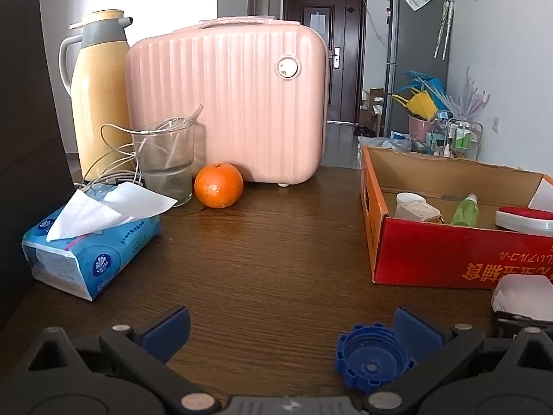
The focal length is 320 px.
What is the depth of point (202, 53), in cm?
37.6
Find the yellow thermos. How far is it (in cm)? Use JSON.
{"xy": [97, 89], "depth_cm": 42.7}
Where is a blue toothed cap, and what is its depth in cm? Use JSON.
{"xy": [369, 366], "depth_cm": 20.6}
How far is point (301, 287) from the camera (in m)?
0.287
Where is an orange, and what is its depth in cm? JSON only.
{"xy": [218, 186], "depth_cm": 39.1}
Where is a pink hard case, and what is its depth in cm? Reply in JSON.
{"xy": [226, 102], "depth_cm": 41.0}
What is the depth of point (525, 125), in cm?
119.5
